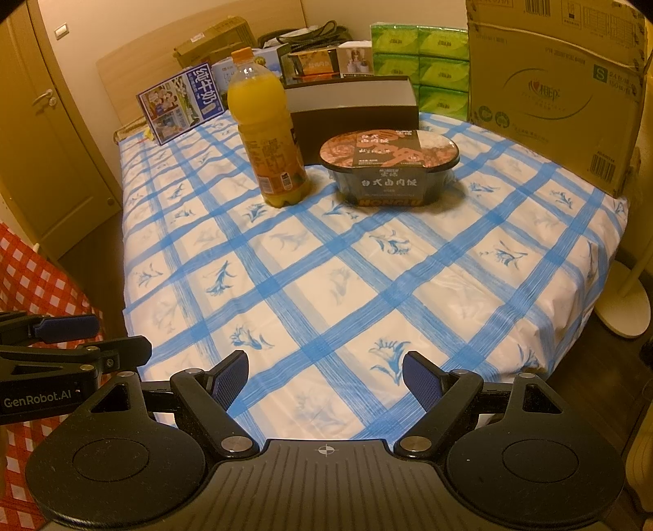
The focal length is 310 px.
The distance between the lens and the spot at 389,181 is 415mm.
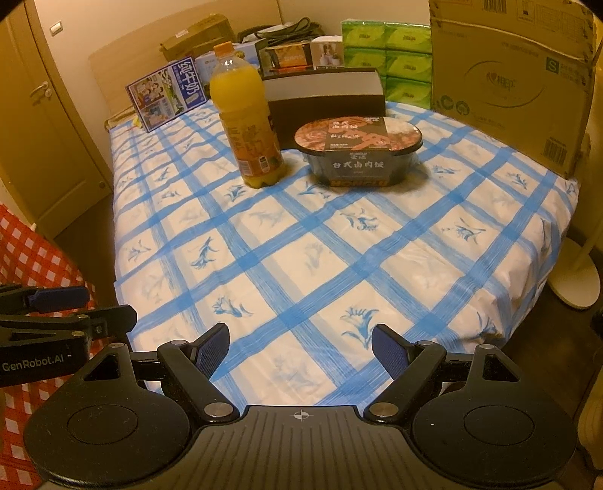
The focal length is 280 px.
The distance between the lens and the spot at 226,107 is 393mm.
